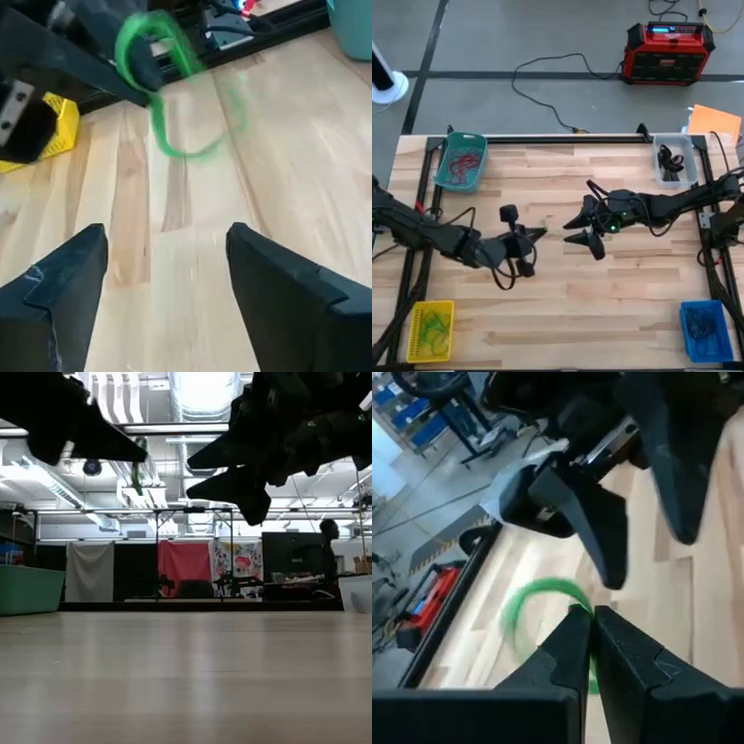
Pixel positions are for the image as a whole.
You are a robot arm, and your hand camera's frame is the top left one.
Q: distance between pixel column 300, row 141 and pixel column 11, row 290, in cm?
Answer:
The distance is about 32.7 cm.
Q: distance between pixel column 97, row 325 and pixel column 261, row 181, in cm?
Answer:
The distance is about 19.1 cm.
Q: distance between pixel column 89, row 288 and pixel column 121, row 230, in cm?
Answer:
The distance is about 25.3 cm.
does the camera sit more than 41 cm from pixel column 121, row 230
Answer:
No.
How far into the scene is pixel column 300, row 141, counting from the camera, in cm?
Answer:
Close to 34.6 cm.
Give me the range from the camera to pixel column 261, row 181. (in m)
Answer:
Roughly 0.324 m.
